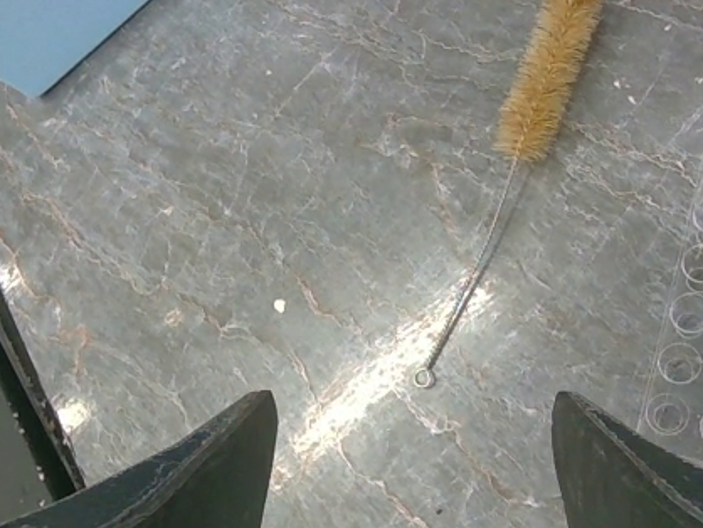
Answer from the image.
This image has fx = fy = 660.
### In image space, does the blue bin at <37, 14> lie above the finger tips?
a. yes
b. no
a

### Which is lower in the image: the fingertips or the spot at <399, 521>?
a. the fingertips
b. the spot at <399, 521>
b

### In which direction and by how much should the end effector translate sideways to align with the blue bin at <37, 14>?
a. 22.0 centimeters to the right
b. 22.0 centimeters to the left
b

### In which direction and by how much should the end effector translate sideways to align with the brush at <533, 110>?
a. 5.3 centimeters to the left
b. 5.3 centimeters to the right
b

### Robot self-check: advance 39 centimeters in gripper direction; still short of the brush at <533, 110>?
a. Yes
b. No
b

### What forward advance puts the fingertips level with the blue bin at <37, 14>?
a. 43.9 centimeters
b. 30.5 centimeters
b

